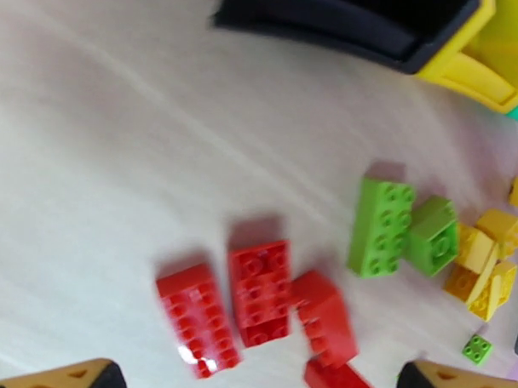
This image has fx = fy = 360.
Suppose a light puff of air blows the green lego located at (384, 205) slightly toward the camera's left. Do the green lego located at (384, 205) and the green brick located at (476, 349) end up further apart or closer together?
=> further apart
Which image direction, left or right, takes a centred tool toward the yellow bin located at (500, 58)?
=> right
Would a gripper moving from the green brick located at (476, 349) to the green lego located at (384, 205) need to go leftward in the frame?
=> yes
